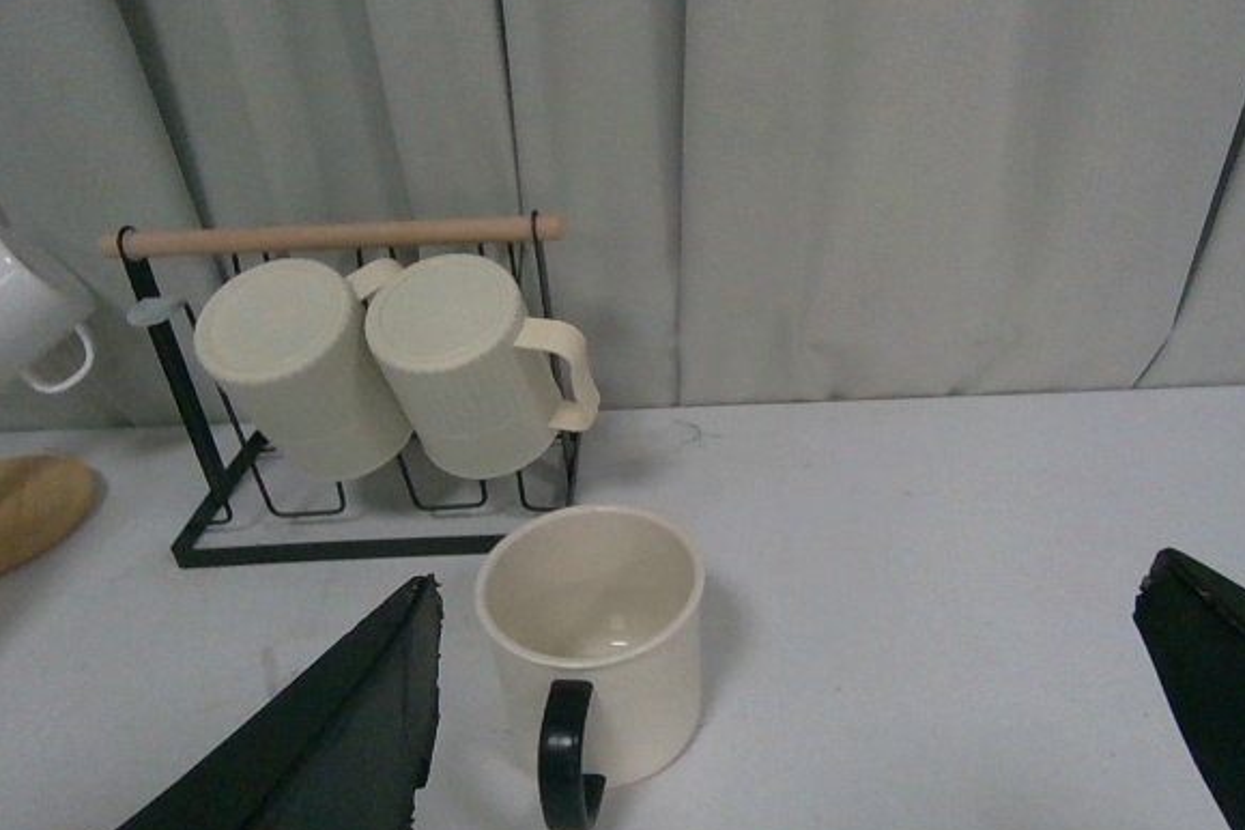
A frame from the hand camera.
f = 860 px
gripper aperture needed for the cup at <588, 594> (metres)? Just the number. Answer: 0.080
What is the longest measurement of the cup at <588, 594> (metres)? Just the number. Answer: 0.120
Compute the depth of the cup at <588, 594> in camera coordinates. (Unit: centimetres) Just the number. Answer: 41.7
